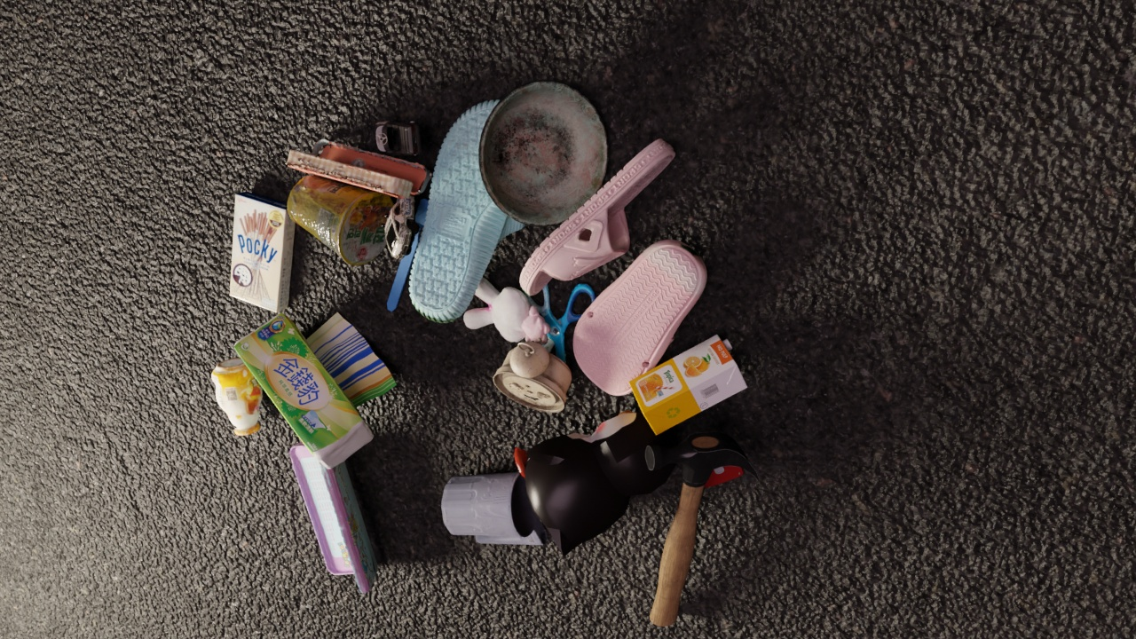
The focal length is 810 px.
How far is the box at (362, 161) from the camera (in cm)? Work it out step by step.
Opposite edges: (290, 150), (425, 186)
Physical size: about 17.1 cm
Size in pixels = sqrt((425 - 290)^2 + (186 - 150)^2) = 140 px
Distance from the camera = focal length * physical size / size in pixels = 810 * 17.1 / 140 = 98.9 cm
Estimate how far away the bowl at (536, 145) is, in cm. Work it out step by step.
Opposite edges: (543, 81), (543, 226)
Physical size: about 16.1 cm
Size in pixels = 226 - 81 = 145 px
Distance from the camera = focal length * physical size / size in pixels = 810 * 16.1 / 145 = 89.9 cm
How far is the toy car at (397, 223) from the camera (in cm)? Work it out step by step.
Opposite edges: (402, 196), (396, 259)
Physical size: about 7.7 cm
Size in pixels = sqrt((402 - 396)^2 + (259 - 196)^2) = 63 px
Distance from the camera = focal length * physical size / size in pixels = 810 * 7.7 / 63 = 99.0 cm
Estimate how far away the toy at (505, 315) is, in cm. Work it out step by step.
Opposite edges: (464, 313), (547, 340)
Physical size: about 10.9 cm
Size in pixels = sqrt((547 - 464)^2 + (340 - 313)^2) = 87 px
Distance from the camera = focal length * physical size / size in pixels = 810 * 10.9 / 87 = 101.5 cm
